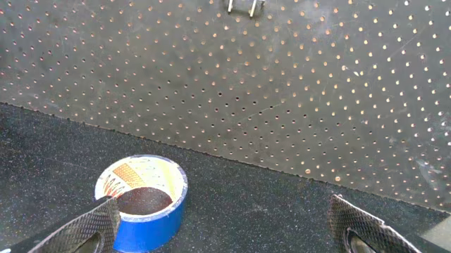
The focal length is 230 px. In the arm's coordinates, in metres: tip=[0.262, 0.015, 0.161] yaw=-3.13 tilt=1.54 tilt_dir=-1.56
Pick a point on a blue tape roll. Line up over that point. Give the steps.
Blue tape roll: at (148, 230)
Where the gripper would land: below the picture
Offset right in the picture ~ -0.044 m
Offset up in the picture ~ 0.062 m
Picture right, in the arm's axes = (cos(yaw), sin(yaw)) = (cos(-3.13), sin(-3.13)) = (-1.000, -0.012)
Picture up, in the arm's axes = (-sin(yaw), cos(yaw)) = (0.012, -1.000)
Move = offset right * picture right + offset up * picture up = -0.044 * (-1.000, -0.012) + 0.062 * (0.012, -1.000) = (0.045, -0.061) m
New position = tip + move = (0.262, 0.015) + (0.045, -0.061) = (0.307, -0.046) m
Distance to move = sqrt(0.045**2 + (-0.061)**2) = 0.076 m
Lined up before moving (within 0.02 m)? 0.076 >= 0.02, so no
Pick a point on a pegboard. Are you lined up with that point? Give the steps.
Pegboard: at (299, 90)
Where the gripper would land: below the picture
Offset right in the picture ~ 0.108 m
Offset up in the picture ~ 0.243 m
Picture right, in the arm's axes = (cos(yaw), sin(yaw)) = (cos(-3.13), sin(-3.13)) = (-1.000, -0.012)
Picture up, in the arm's axes = (-sin(yaw), cos(yaw)) = (0.012, -1.000)
Move = offset right * picture right + offset up * picture up = 0.108 * (-1.000, -0.012) + 0.243 * (0.012, -1.000) = (-0.105, -0.244) m
New position = tip + move = (0.262, 0.015) + (-0.105, -0.244) = (0.157, -0.229) m
Distance to move = sqrt((-0.105)**2 + (-0.244)**2) = 0.266 m
Lined up (within 0.02 m)? 0.266 >= 0.02, so no
